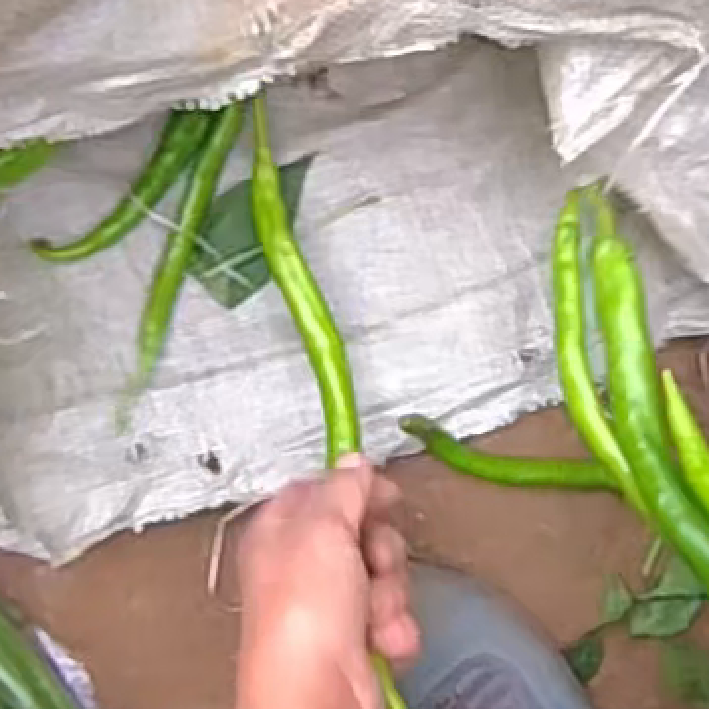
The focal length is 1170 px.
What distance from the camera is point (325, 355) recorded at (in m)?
0.494

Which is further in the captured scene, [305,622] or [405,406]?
[405,406]

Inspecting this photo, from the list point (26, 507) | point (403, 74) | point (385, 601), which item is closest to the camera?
point (385, 601)

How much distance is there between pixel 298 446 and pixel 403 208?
121 millimetres

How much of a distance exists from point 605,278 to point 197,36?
0.587ft

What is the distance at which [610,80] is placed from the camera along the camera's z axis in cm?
46.3

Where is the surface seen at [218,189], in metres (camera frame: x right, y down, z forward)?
(-0.061, -0.075, 0.541)

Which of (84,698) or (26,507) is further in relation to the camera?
(84,698)

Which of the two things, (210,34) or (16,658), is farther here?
(16,658)

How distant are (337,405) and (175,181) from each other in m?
0.126

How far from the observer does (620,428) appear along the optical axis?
1.467ft

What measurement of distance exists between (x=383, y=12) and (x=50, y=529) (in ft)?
0.821

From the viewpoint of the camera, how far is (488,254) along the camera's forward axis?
55.3 cm

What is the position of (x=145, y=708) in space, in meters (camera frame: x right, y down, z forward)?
(-0.099, 0.168, 0.567)

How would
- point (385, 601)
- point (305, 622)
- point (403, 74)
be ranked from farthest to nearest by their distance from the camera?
point (403, 74), point (385, 601), point (305, 622)

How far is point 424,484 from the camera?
1.836 feet

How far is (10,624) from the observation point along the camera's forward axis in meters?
0.555

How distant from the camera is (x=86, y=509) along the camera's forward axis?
20.03 inches

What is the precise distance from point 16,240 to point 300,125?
135mm

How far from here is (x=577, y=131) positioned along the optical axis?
0.468 meters

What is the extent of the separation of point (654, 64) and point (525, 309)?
13.6 cm

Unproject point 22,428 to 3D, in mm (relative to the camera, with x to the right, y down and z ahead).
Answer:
(-138, 31, 502)

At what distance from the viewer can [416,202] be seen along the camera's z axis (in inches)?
21.65
